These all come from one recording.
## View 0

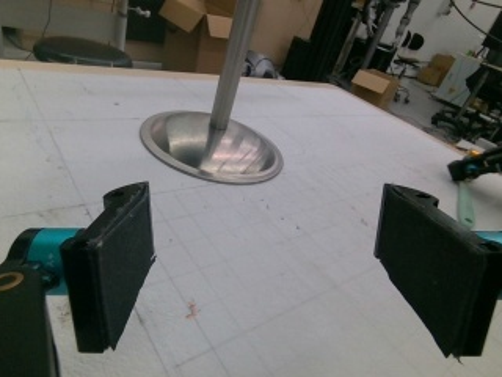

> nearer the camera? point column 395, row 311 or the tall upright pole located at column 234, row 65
Point column 395, row 311
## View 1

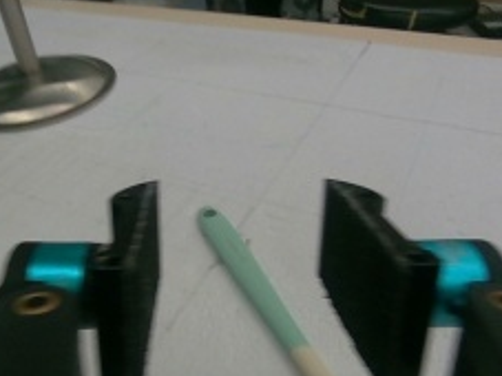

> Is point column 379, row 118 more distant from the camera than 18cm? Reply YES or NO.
YES
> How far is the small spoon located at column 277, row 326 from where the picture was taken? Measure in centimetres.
21.9cm
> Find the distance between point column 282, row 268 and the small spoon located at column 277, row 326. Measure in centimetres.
3.7cm
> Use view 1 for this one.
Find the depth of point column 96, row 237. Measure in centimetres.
26.8cm
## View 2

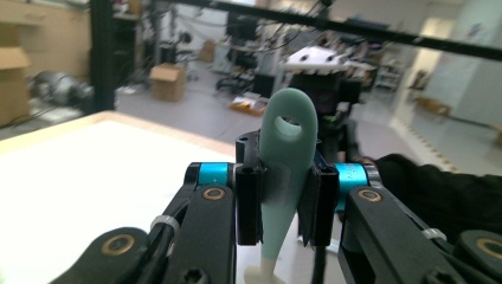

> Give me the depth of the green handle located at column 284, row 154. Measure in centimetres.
8.6cm
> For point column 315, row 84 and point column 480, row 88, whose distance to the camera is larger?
Point column 480, row 88
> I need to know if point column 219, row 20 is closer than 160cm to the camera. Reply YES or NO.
NO
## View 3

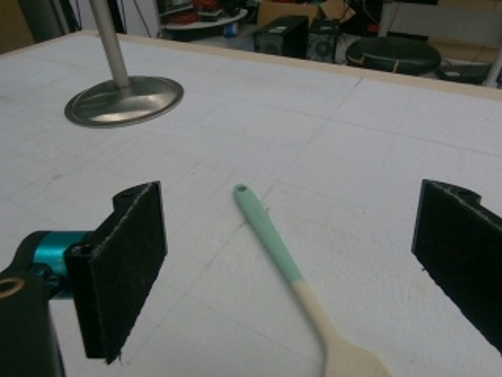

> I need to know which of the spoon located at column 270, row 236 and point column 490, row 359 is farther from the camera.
The spoon located at column 270, row 236
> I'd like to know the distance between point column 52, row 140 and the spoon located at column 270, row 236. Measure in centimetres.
27.3cm
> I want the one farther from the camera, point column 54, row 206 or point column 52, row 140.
Point column 52, row 140
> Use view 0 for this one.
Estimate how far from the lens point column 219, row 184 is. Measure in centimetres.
29.4cm
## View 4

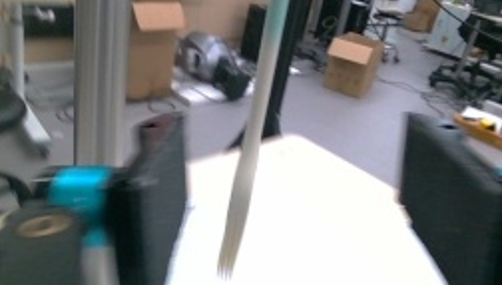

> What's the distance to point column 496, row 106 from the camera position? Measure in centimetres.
290.3cm
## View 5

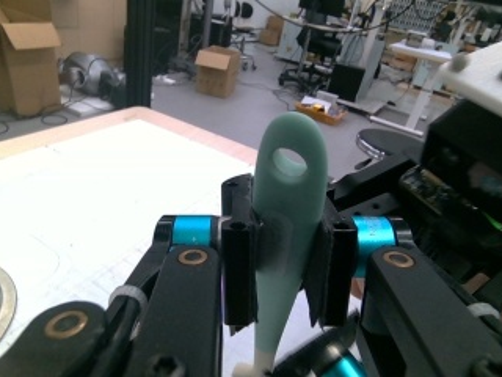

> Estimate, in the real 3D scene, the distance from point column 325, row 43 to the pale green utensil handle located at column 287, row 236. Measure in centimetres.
389.7cm
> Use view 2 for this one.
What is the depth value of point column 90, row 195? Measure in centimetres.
37.7cm
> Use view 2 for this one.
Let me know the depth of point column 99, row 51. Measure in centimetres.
125.7cm
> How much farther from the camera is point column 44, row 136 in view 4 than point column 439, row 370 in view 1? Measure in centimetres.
148.1cm
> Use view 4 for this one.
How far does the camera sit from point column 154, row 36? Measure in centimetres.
214.6cm
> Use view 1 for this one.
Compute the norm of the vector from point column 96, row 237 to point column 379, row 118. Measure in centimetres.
22.0cm
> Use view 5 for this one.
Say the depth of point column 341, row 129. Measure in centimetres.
284.0cm
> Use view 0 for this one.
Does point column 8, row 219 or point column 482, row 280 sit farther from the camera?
Point column 8, row 219
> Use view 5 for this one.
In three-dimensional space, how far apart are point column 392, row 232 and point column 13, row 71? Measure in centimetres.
226.1cm
